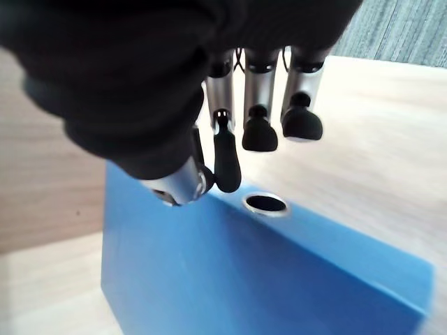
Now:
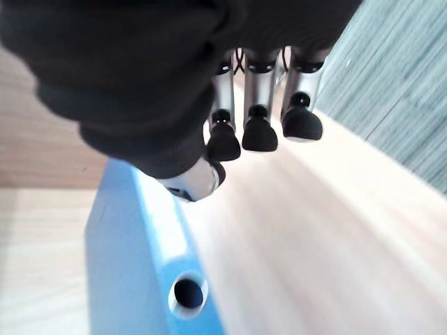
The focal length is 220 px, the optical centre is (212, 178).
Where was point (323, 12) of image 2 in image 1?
on the gripper
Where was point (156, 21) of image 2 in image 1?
on the gripper
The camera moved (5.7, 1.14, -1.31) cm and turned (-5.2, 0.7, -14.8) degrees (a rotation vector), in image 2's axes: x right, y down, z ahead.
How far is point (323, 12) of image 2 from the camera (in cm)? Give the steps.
Match in image 1: it moves with the camera, so can't triangulate
Depth by eye ≈ 6.1 cm
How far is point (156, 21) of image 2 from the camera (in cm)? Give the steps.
Match in image 1: it moves with the camera, so can't triangulate
Depth by eye ≈ 4.3 cm
